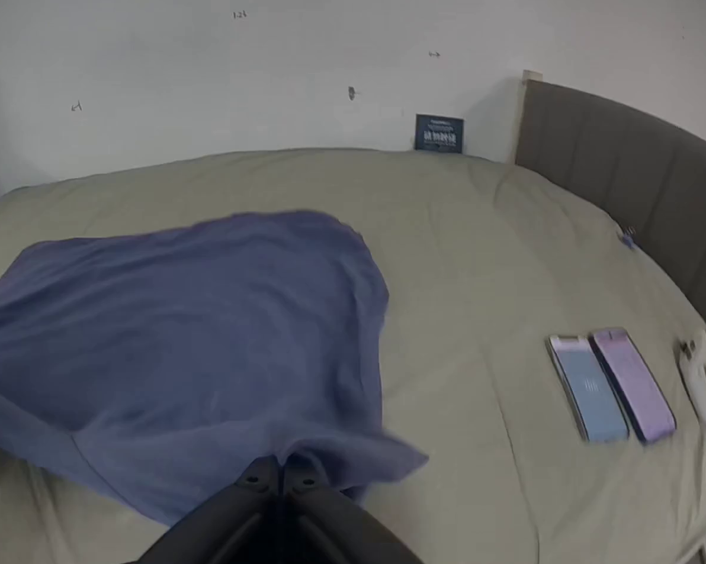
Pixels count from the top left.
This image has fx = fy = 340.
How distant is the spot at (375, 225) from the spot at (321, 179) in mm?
238
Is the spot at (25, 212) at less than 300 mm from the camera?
no
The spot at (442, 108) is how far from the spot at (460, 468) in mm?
1153
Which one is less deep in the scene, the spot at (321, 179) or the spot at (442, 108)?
spot at (321, 179)
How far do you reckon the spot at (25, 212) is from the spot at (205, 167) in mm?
551
